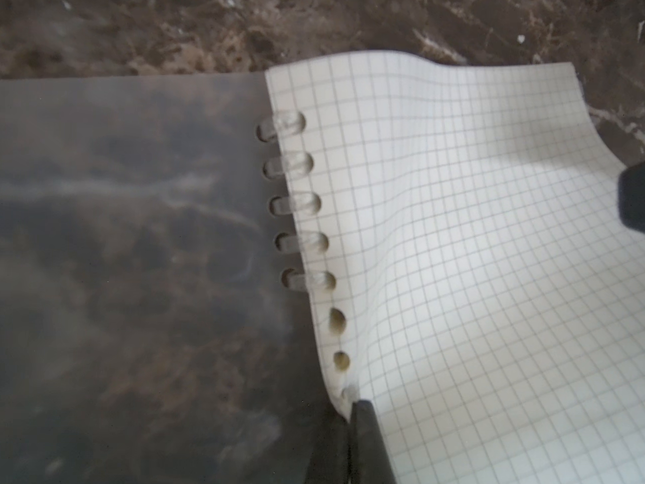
Q: Right or left: which way to slide the gripper toward the top squared page at (493, 295)?
[a] left
[b] right
A: [b]
Q: To center the gripper's aim on the top squared page at (493, 295), which vertical direction in the camera picture?
[a] up
[b] down
A: [a]
Q: Give the depth of the top squared page at (493, 295) relative to the camera.
[a] 173 mm
[b] 406 mm
[c] 265 mm
[d] 112 mm
A: [d]
